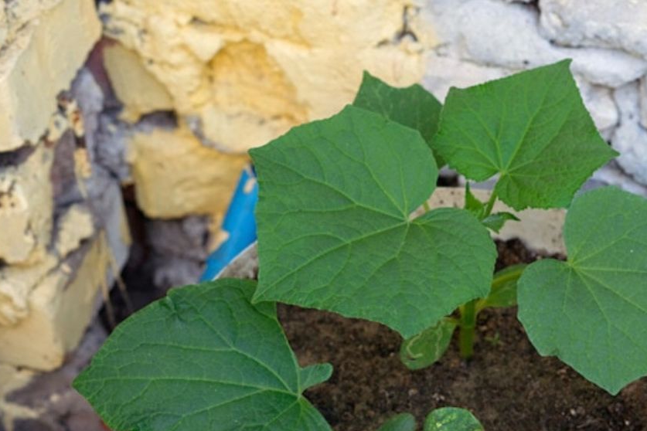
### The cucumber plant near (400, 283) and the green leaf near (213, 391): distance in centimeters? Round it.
About 10 centimeters, straight-line.

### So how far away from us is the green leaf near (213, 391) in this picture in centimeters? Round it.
Its depth is about 81 centimeters.

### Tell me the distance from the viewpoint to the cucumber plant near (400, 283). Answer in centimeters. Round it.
80 centimeters from the camera.

